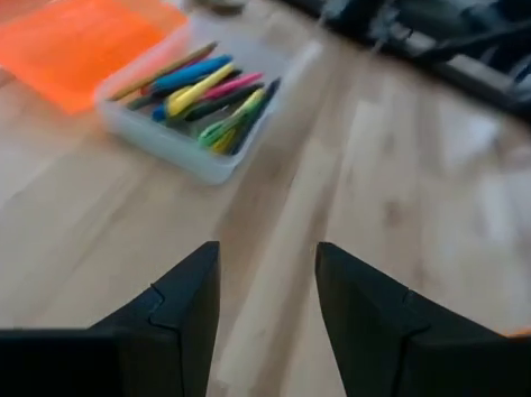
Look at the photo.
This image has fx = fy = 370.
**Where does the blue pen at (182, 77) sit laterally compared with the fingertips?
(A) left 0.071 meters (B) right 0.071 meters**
(A) left 0.071 meters

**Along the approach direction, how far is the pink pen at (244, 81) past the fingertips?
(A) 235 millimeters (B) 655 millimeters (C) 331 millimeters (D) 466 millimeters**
(C) 331 millimeters

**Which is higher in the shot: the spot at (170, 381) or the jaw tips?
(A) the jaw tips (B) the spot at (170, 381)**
(A) the jaw tips

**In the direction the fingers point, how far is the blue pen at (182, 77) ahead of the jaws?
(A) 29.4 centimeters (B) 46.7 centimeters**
(A) 29.4 centimeters

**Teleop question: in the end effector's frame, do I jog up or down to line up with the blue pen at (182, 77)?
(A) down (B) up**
(B) up

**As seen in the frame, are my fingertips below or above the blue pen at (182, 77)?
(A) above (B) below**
(B) below

